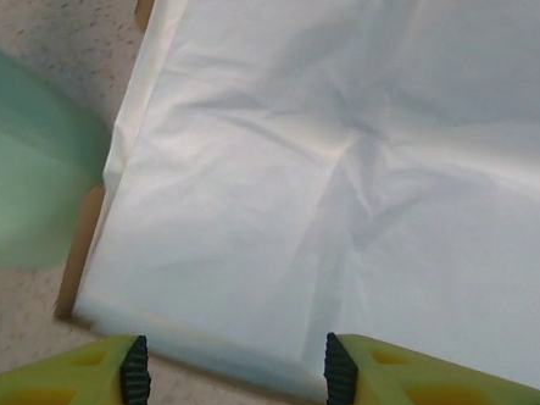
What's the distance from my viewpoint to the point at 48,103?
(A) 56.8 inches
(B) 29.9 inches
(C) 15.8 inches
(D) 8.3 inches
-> (D) 8.3 inches
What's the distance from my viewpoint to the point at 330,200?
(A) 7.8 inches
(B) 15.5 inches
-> (A) 7.8 inches
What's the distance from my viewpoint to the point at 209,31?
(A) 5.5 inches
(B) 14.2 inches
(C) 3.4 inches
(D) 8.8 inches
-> (D) 8.8 inches
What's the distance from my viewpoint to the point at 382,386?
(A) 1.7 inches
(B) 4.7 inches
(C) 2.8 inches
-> (C) 2.8 inches
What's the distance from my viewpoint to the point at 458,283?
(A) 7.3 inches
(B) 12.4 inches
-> (A) 7.3 inches
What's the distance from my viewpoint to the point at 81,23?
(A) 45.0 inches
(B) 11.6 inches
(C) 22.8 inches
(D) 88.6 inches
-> (B) 11.6 inches
